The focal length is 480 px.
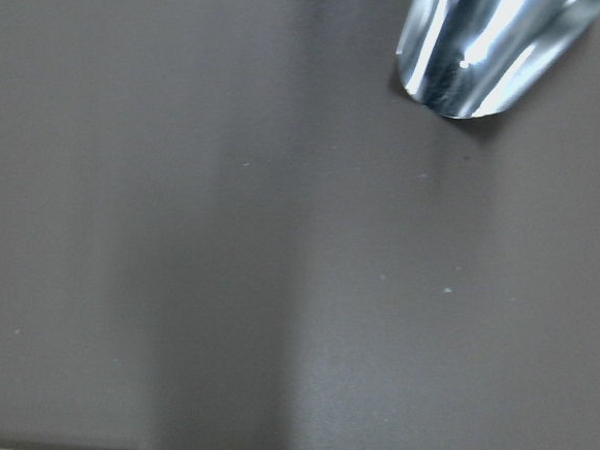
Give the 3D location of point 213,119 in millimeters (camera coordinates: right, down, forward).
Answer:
(-52, -64, 287)

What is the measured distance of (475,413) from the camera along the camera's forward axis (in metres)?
0.288

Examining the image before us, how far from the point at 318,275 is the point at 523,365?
13.2 cm

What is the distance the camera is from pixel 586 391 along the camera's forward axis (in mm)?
282

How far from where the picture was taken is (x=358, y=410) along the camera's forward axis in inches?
11.51

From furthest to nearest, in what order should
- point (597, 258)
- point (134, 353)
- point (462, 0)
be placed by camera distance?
point (134, 353) → point (597, 258) → point (462, 0)

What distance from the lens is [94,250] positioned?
0.298 m

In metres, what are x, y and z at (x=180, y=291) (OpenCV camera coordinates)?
(-0.074, 0.041, 0.296)

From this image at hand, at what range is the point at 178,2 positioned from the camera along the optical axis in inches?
11.16

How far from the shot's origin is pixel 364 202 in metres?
0.284

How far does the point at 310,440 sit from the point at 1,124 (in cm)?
27.4

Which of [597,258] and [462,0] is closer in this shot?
[462,0]

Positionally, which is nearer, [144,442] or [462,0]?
[462,0]

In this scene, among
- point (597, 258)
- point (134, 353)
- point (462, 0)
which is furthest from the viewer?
point (134, 353)

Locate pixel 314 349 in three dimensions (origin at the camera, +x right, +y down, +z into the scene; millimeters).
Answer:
(9, 76, 292)

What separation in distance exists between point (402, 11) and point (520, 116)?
9.1 cm

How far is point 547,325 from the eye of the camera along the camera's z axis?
11.08 inches

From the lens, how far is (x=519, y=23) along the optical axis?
24.4cm

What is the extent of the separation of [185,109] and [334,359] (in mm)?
176

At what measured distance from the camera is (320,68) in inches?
11.03

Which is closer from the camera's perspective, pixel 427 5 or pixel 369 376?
pixel 427 5

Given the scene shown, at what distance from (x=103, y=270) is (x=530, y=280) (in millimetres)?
258

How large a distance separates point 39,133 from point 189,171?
9.7cm
